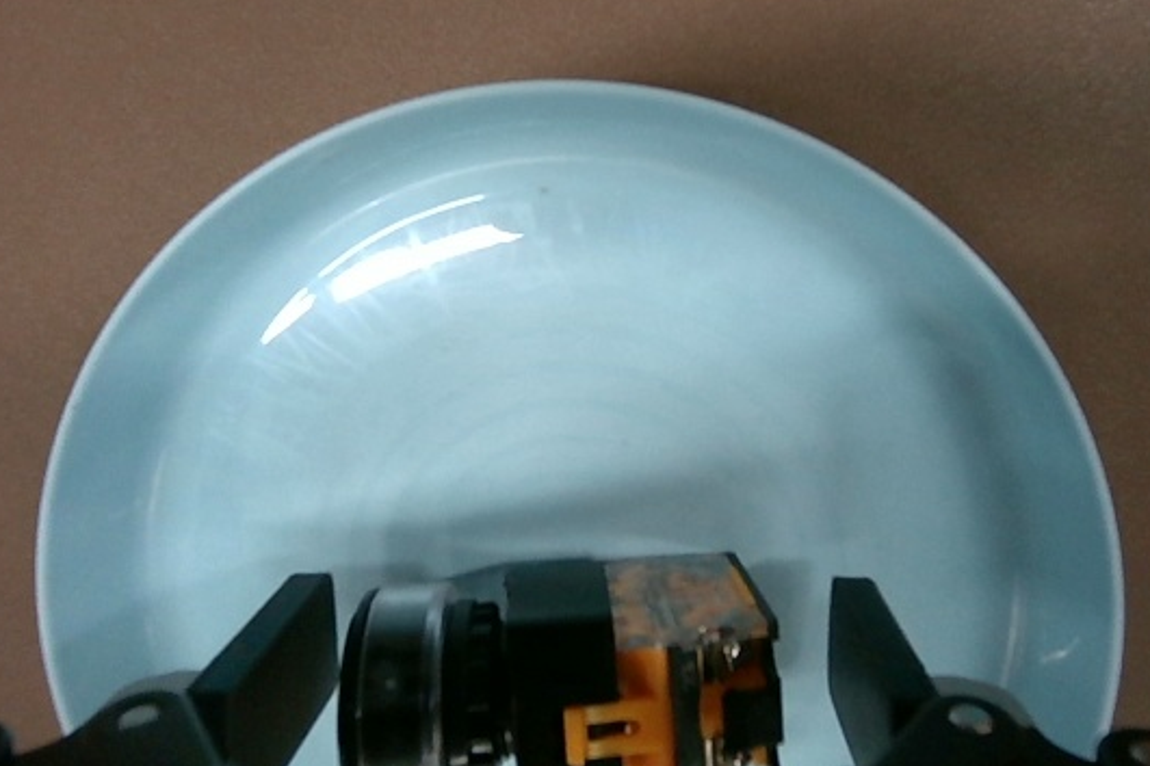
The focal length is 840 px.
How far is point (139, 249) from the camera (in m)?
0.157
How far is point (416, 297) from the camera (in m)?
0.150
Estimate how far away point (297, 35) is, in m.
0.149
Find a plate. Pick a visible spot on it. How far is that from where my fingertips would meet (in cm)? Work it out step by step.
Where the fingertips would meet: at (582, 622), depth ≈ 16.4 cm
Plate: at (557, 317), depth ≈ 14.9 cm
Ahead = object depth - fingertip depth = 14.9 - 16.4 = -1.5 cm
Right of the fingertips ≈ -0.3 cm
Down from the fingertips ≈ -6.0 cm
Straight-line distance = sqrt(ahead^2 + right^2 + down^2) = sqrt((-1.5)^2 + (-0.3)^2 + (-6.0)^2) = 6.2 cm
